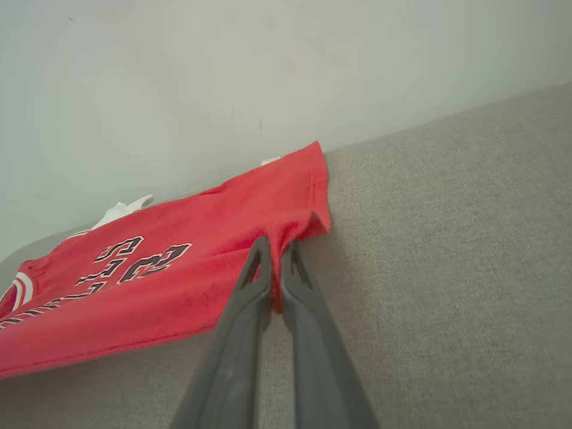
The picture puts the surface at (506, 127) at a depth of 0.230 metres.
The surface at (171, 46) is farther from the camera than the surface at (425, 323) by 0.221 metres.
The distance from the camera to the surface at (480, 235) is 0.176 metres.
